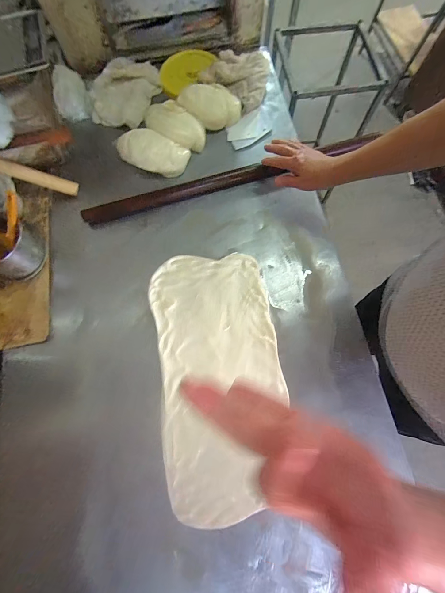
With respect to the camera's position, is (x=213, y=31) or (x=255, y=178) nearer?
(x=255, y=178)

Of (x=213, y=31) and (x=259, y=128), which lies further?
(x=213, y=31)

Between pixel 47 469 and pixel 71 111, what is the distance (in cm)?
96.4

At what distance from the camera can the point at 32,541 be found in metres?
0.545

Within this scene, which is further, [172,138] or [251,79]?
[251,79]

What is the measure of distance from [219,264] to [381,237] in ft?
5.261

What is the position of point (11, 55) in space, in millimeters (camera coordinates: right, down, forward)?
(-543, -620, 682)

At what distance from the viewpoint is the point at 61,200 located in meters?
0.701

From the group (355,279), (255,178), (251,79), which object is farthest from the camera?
(355,279)

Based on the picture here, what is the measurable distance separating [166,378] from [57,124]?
0.687 m

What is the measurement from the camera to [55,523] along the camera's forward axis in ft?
1.932

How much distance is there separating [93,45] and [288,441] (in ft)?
3.582

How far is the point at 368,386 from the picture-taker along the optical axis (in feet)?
1.821

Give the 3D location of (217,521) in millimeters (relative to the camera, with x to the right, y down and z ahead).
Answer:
(-9, 421, 495)

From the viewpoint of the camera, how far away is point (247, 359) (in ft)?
1.890

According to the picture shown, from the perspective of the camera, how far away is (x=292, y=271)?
62.5 cm

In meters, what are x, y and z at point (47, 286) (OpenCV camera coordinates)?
(-0.420, -0.024, 0.636)

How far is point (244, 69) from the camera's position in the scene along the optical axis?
76.7 cm

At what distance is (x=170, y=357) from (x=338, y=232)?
1.614 meters

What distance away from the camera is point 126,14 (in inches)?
30.64

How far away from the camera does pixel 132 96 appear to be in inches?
29.25

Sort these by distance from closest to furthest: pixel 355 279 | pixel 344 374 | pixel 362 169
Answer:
pixel 362 169 < pixel 344 374 < pixel 355 279

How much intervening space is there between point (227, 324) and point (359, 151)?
0.420 m
